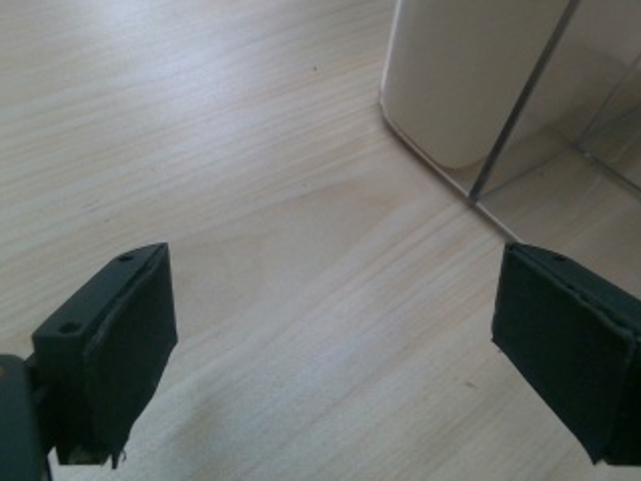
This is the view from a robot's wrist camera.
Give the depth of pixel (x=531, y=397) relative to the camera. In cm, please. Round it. About 13 cm from the camera.
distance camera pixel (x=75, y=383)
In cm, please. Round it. Approximately 6 cm.
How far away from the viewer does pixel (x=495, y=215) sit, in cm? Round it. It's about 17 cm away.
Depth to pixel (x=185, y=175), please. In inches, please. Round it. I'd say 7 in.
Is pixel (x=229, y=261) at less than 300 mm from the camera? Yes
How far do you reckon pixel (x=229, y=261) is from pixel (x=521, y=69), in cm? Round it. Straight line: 11 cm.
